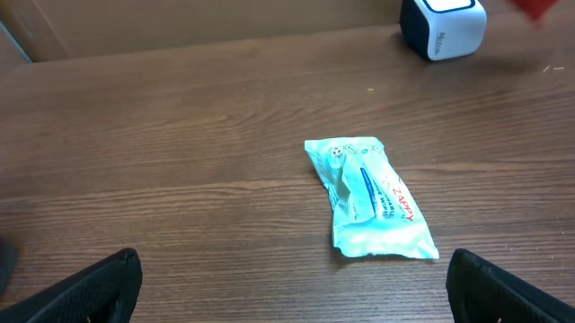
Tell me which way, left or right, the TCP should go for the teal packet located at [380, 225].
Right!
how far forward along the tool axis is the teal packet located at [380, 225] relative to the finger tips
I'd say 4.6in.
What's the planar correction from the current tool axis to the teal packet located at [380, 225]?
Shift 2.9in to the right and 3.0in down.
